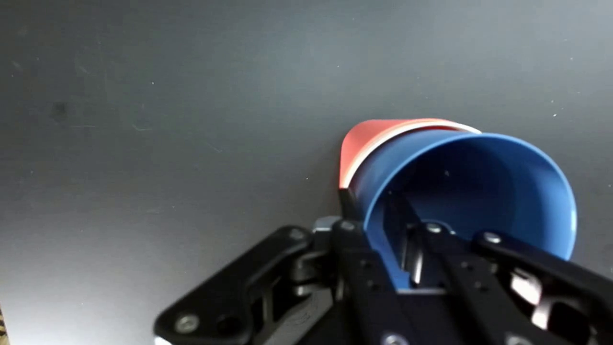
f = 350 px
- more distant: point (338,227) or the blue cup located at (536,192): blue cup located at (536,192)
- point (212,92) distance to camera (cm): 33.8
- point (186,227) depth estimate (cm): 35.1
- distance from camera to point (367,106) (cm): 33.4
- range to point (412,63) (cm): 32.9
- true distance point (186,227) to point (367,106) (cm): 21.4
